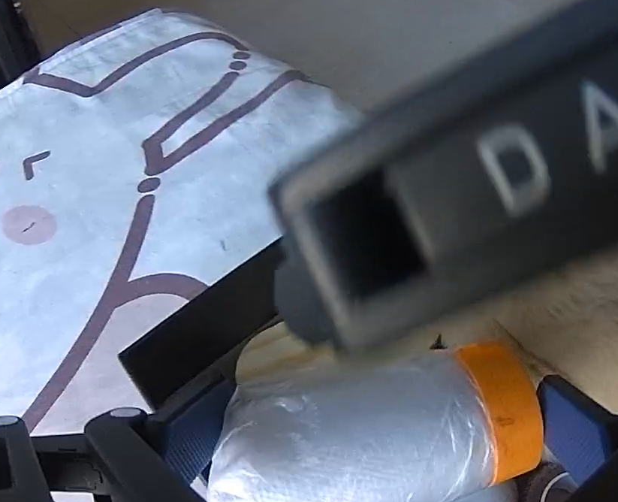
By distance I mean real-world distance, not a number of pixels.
dist pixel (13, 176) to pixel (546, 427): 36.2 centimetres.
pixel (546, 427) camera depth: 12.6 centimetres.
pixel (573, 305) or pixel (278, 10) farther away: Pixel (278, 10).
depth excess of pixel (458, 33) over pixel (13, 176): 35.1 centimetres.
pixel (490, 389) observed depth: 13.0 centimetres.
depth reading for pixel (358, 452): 12.2 centimetres.
